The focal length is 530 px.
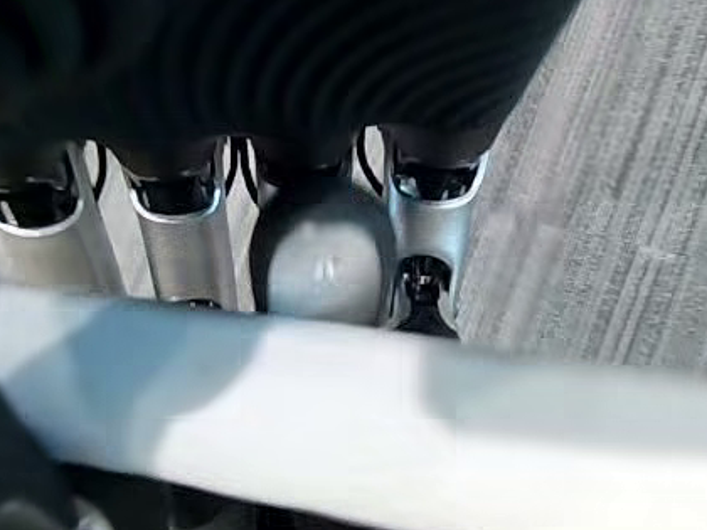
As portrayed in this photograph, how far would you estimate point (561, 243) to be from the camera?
24.52 inches

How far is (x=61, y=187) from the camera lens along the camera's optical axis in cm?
13.2

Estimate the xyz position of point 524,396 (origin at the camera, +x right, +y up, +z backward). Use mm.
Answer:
(29, -22, -91)

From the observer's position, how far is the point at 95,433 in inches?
3.76

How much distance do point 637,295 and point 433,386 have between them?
1.886ft

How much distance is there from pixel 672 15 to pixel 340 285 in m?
0.691

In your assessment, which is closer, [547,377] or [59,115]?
[59,115]

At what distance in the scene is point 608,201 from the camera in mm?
620

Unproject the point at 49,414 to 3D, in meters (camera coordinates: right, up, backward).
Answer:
(-0.058, -0.029, -0.096)

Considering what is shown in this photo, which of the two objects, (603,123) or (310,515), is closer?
(310,515)

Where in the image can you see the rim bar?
(517, 436)

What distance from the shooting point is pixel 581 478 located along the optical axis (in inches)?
3.28

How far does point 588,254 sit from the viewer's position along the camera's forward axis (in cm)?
61.2

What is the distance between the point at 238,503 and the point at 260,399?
34mm

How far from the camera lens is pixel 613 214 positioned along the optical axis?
0.615 metres

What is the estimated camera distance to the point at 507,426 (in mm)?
88

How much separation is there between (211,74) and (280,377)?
50mm

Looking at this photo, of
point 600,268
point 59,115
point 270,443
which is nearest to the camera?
point 59,115
